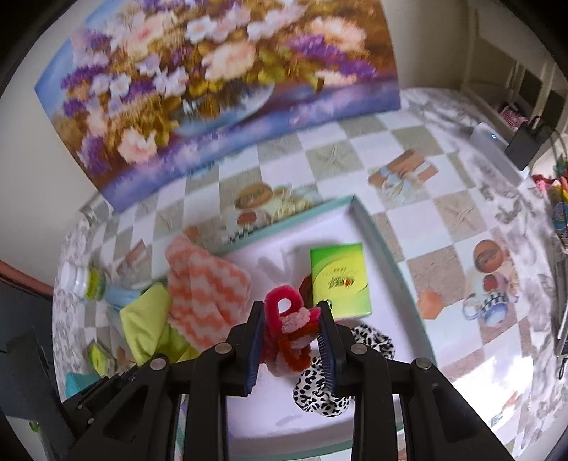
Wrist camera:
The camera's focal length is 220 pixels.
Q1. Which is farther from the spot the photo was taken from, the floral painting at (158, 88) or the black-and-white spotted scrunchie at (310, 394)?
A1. The floral painting

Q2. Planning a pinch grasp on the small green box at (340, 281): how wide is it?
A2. 4.6 cm

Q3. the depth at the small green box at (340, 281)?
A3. 17.2 cm

